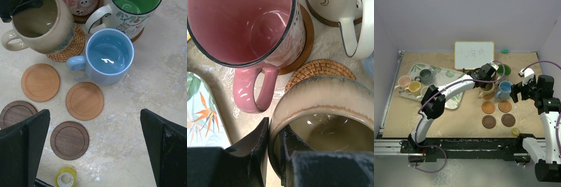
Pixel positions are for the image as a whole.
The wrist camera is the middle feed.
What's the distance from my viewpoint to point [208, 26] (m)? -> 0.127 meters
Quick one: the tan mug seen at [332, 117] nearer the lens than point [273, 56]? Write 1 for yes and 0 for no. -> 0
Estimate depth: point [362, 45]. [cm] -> 12.2 centimeters
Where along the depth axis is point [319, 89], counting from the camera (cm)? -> 10.5 centimeters
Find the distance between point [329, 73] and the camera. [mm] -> 213 millimeters
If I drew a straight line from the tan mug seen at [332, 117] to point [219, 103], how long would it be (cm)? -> 18.8 centimeters
